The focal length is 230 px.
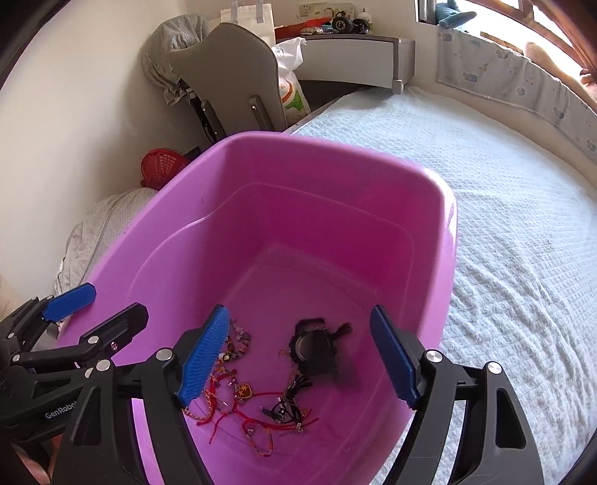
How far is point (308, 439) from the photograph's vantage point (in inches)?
8.20

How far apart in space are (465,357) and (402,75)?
0.891 m

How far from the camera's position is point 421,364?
70mm

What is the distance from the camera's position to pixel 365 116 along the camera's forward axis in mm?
589

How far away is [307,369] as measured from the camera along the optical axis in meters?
0.254

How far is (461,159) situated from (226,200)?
0.574 m

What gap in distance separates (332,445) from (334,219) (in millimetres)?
273

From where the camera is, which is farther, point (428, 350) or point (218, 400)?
point (218, 400)

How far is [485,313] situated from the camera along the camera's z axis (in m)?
0.255

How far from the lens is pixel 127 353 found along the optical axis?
0.190m

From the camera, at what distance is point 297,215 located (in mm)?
287

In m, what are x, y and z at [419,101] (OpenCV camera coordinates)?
(0.486, -0.619, 0.680)

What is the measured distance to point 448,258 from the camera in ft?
0.390

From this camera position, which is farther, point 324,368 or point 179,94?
point 179,94

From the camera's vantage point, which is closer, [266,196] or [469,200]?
[266,196]

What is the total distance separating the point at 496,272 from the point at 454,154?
35.5 cm

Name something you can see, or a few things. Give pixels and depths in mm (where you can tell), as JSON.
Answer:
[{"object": "white quilted bed", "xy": [504, 231]}, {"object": "pink plastic bin", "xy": [317, 144], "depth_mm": 202}]

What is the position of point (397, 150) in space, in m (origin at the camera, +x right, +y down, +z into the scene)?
(0.237, -0.254, 0.482)
